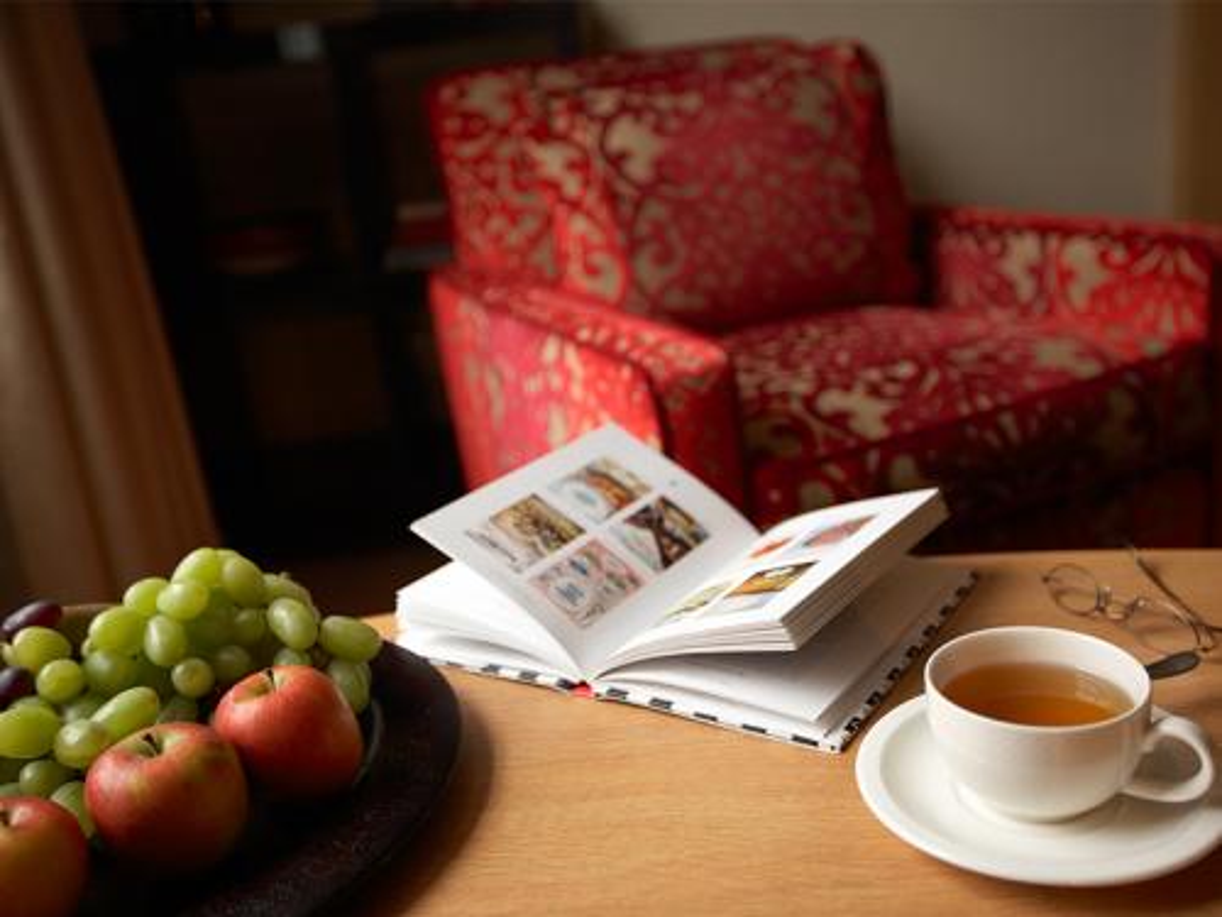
[INFO] closer to viewer the red apple at pixel (169, 798) vs the open book: red apple
[INFO] length of the white teacup (mm): 138
[INFO] range to the white teacup (mm): 858
[INFO] true width of the red apple at pixel (169, 798) (mm): 71
[INFO] object width the white teacup (mm): 91
[INFO] measured distance the open book at pixel (678, 592) to the white teacup at pixel (1052, 749) (mm): 323
